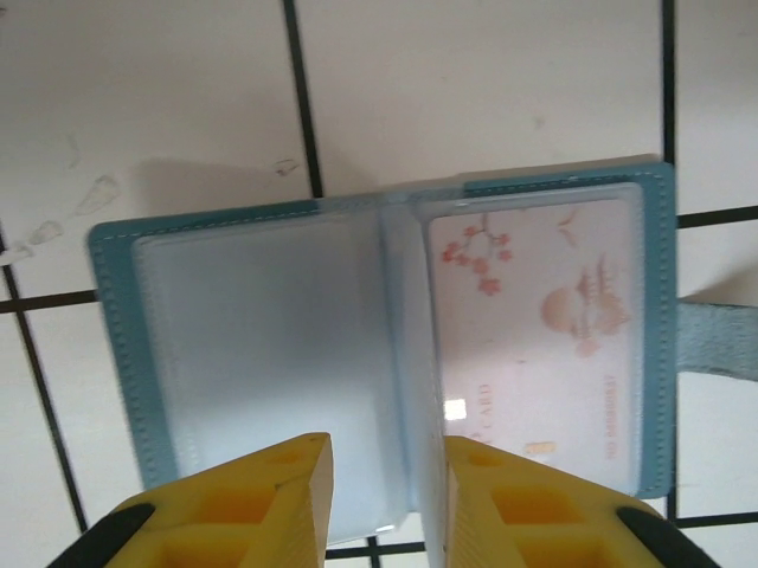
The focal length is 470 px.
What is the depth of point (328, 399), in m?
0.136
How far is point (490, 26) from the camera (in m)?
0.125
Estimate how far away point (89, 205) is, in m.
0.139
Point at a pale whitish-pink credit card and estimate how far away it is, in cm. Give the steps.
Position in the image: (535, 307)
Edge pixels: (438, 355), (638, 343)
Apparent size = √((638 − 438)² + (355 − 343)²) = 200 px
Actual size ≈ 5.9 cm
Depth = focal length × actual size / apparent size = 470 × 5.9 / 200 = 13.9 cm
